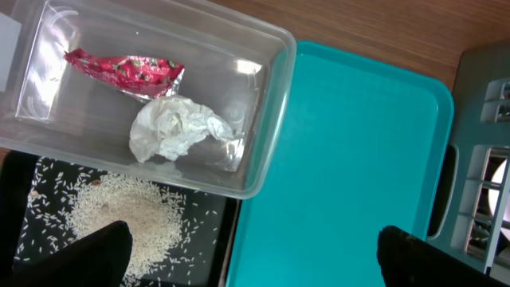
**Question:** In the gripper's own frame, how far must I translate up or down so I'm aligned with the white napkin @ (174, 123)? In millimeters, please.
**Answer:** 46 mm down.

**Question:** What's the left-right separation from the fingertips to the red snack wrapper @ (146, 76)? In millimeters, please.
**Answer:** 140 mm to the left.

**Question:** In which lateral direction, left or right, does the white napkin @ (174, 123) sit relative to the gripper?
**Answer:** Left.

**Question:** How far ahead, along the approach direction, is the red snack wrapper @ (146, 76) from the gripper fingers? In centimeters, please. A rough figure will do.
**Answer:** About 26 cm.

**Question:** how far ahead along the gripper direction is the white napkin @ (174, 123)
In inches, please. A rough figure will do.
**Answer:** About 9 in.

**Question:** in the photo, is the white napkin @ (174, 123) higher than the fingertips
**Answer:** Yes.

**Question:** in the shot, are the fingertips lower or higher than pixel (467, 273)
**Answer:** Higher.

